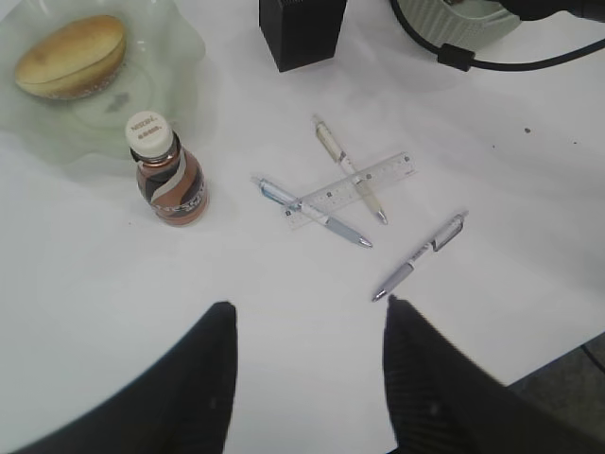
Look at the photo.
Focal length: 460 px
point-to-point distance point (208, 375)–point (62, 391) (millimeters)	421
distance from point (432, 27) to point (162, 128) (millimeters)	345
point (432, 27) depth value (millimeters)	530
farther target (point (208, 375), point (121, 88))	point (121, 88)
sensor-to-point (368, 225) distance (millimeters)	506
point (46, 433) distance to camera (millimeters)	421
